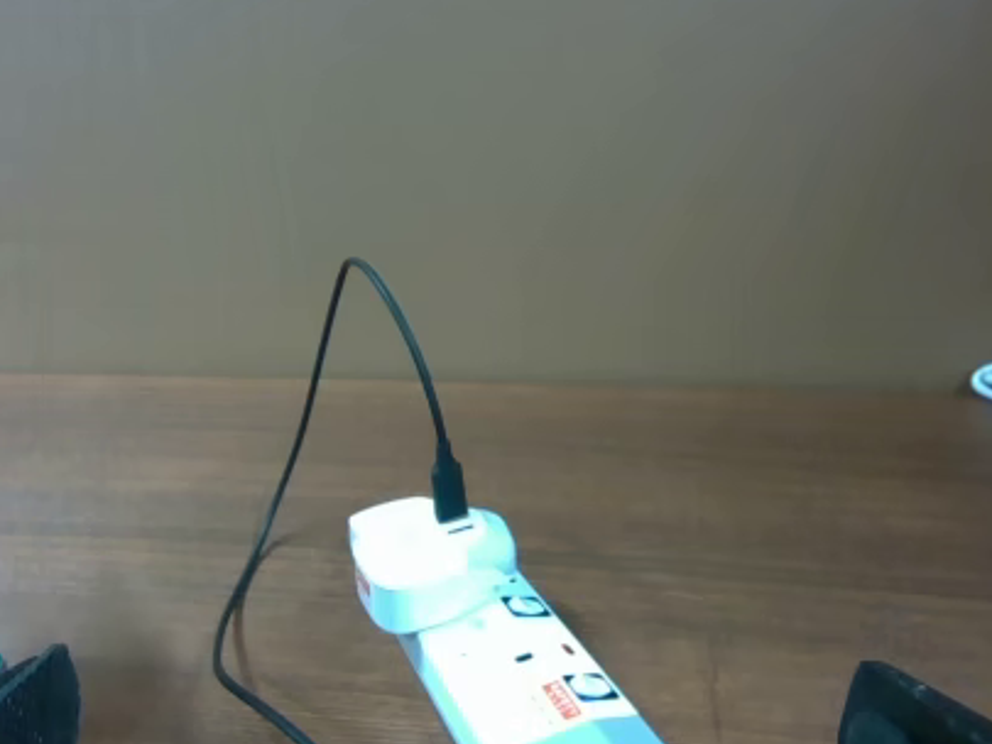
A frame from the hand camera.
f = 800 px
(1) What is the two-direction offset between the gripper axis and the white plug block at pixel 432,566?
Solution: left 0.5 inches, down 5.1 inches
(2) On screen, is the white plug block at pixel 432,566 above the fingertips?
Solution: yes
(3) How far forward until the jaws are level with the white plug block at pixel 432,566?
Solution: approximately 8.1 inches
